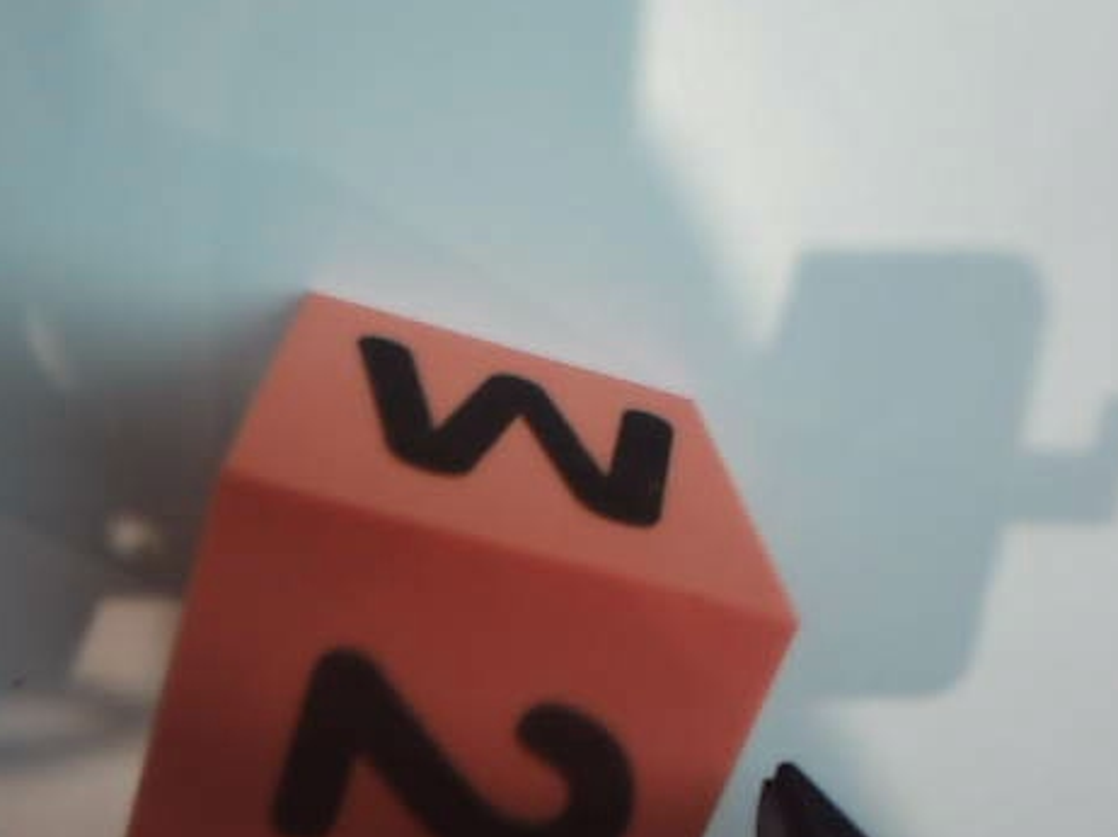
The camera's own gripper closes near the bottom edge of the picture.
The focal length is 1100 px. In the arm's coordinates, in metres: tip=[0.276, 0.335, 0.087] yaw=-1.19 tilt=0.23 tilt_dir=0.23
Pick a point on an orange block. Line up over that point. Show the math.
Orange block: pixel (487, 632)
Going straight down, the gripper lands at: (368, 756)
Gap right in the picture: about 0.011 m
Gap up in the picture: about 0.014 m
Picture right, in the arm's axes = (cos(yaw), sin(yaw)) = (cos(-1.19), sin(-1.19)) = (0.372, -0.928)
Picture up, in the arm's axes = (-sin(yaw), cos(yaw)) = (0.928, 0.372)
Move = gap right * picture right + gap up * picture up = 0.011 * (0.372, -0.928) + 0.014 * (0.928, 0.372) = (0.017, -0.005) m
Target = tip + move = (0.276, 0.335) + (0.017, -0.005) = (0.293, 0.330) m
Length of the move = sqrt(0.017^2 + (-0.005)^2) = 0.018 m
Already lined up (within 0.02 m)? 0.018 < 0.02, so yes
